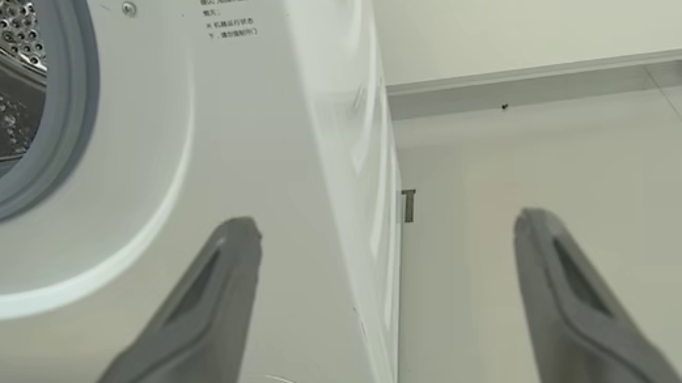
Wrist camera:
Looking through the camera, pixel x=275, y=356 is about 0.51 metres away.
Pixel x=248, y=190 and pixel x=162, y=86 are 0.08 metres apart.
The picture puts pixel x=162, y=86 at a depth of 0.40 metres.
